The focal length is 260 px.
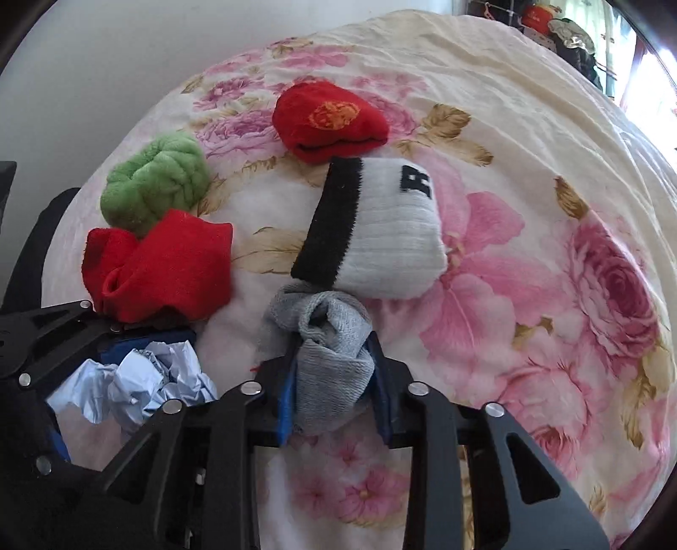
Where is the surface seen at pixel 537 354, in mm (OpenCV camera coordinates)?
(104, 38, 98)

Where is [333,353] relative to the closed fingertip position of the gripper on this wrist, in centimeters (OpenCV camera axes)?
(-0.1, -1.0, -4.0)

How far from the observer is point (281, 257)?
0.138 meters

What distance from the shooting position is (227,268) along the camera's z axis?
0.426 feet

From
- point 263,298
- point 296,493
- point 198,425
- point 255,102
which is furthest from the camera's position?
point 255,102

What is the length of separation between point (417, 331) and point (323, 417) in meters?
0.056

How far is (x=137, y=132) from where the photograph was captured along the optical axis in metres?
0.267

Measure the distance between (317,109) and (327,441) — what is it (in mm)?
180

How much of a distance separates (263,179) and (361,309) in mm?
116

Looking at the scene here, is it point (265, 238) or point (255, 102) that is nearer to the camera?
point (265, 238)

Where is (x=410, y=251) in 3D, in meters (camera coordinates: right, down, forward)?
(0.031, -0.011, 0.102)

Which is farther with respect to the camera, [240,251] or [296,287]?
[240,251]

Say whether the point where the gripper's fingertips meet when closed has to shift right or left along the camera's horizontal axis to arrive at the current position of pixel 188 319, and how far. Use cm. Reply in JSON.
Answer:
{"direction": "left", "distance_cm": 7.7}

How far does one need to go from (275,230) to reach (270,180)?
44mm

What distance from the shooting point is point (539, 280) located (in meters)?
0.113

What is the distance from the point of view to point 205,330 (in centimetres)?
12.6

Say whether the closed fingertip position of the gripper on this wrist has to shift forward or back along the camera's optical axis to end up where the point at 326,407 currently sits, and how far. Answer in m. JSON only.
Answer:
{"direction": "back", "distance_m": 0.042}

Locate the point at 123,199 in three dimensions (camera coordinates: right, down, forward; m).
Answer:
(-0.135, -0.050, 0.122)

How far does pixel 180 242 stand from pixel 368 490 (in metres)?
0.141

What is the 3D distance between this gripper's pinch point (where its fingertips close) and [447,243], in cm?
8.1

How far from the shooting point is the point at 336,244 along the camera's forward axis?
0.367 feet

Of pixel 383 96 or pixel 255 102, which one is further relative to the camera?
pixel 255 102

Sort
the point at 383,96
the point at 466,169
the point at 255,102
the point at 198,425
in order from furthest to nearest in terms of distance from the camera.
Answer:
the point at 255,102
the point at 383,96
the point at 466,169
the point at 198,425

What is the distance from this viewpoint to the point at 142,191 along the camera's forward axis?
0.419ft

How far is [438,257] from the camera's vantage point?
0.103 m

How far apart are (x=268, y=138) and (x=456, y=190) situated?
15.3 cm

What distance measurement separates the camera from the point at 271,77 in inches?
10.27
